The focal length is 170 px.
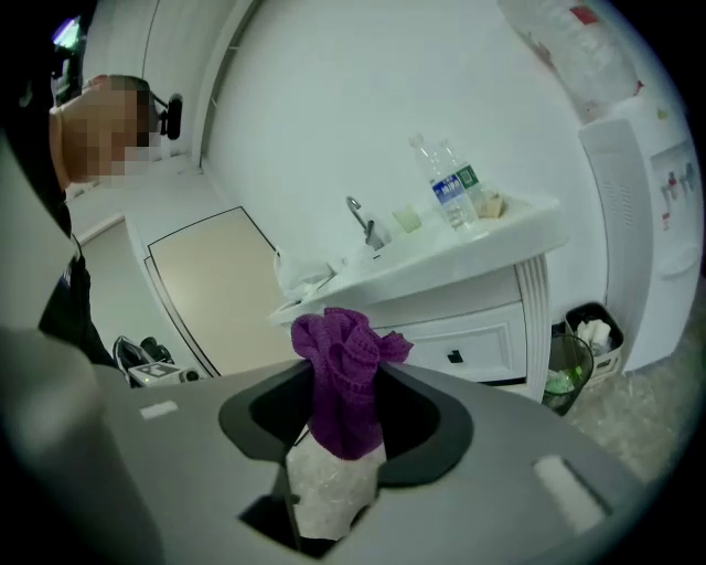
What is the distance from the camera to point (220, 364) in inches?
34.38

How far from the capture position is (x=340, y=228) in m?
0.904

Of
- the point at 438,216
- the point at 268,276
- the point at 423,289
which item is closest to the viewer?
the point at 423,289

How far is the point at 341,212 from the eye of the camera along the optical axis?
84.9 cm

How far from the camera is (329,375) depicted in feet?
0.311

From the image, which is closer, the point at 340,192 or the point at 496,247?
the point at 496,247

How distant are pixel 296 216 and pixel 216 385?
44.49 inches

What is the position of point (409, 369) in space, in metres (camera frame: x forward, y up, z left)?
(0.087, -0.052, -0.034)

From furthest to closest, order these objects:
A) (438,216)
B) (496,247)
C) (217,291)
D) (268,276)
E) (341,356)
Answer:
(268,276) > (217,291) > (438,216) > (496,247) > (341,356)

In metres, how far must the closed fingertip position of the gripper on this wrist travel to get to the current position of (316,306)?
0.326

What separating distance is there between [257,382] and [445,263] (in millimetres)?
223

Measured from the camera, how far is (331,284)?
0.870 m

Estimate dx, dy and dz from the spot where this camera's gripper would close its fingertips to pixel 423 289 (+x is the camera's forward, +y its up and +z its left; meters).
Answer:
(0.126, 0.039, -0.111)

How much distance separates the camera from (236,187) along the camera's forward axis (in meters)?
1.256

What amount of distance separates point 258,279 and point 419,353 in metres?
1.271

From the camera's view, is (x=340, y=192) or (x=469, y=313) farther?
(x=340, y=192)

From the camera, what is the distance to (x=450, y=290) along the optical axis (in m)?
0.260

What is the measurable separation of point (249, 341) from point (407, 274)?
48.56 inches

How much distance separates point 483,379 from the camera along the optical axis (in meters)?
0.301

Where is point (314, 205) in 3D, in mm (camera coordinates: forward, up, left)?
(916, 435, 217)

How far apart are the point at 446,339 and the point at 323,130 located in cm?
98.6

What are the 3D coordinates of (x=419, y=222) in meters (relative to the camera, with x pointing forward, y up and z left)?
(0.619, 0.231, -0.270)

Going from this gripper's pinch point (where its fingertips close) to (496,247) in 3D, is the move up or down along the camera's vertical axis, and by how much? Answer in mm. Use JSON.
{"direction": "up", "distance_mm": 90}

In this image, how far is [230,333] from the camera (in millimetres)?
983

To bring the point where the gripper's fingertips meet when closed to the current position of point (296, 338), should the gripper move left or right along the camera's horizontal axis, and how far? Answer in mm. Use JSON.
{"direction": "left", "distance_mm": 31}

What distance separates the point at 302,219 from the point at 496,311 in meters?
1.069

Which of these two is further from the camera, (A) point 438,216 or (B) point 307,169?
(B) point 307,169
